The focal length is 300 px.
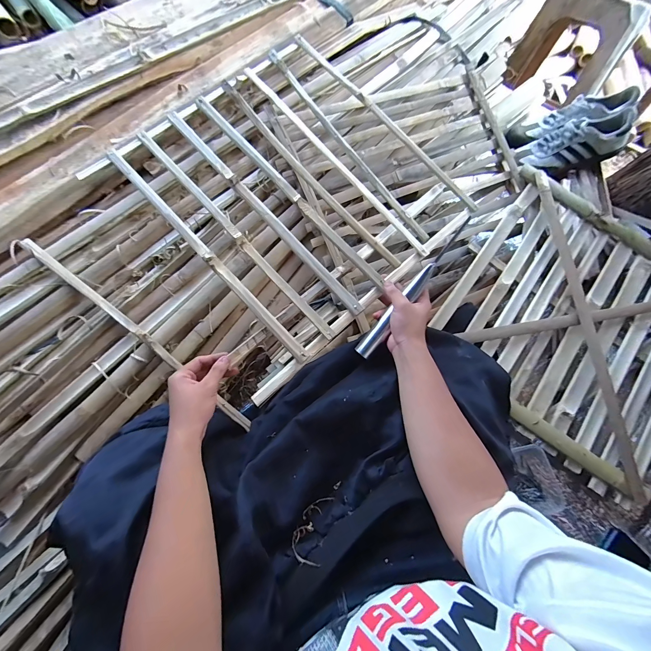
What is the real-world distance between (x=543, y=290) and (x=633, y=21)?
44.70 inches

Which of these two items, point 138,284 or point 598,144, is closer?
point 138,284

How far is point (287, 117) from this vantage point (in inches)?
23.90

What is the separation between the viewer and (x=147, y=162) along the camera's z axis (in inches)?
23.56

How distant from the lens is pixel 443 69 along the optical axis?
73.5cm

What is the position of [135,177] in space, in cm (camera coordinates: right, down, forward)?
(-33.9, -26.4, 54.4)

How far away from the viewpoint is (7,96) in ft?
2.091

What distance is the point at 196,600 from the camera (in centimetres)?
31.2

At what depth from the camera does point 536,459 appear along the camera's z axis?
57.8 cm

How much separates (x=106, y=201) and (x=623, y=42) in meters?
1.657

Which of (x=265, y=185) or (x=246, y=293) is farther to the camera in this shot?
(x=265, y=185)

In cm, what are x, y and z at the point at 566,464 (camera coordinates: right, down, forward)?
(44.0, 25.4, 55.7)

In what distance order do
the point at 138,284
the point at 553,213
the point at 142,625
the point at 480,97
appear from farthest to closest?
the point at 480,97 → the point at 553,213 → the point at 138,284 → the point at 142,625

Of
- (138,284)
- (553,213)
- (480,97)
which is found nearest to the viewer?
(138,284)

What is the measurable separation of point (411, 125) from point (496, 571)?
783 millimetres

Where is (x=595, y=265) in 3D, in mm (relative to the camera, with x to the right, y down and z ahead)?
(598, -134, 676)

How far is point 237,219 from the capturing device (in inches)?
24.27

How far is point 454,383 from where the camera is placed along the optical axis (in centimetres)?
45.0

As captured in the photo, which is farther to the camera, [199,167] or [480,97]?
[480,97]

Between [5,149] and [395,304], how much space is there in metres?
0.808

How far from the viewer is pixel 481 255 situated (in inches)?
24.53

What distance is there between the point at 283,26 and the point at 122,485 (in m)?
0.951

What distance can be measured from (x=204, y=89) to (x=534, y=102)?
0.906 meters
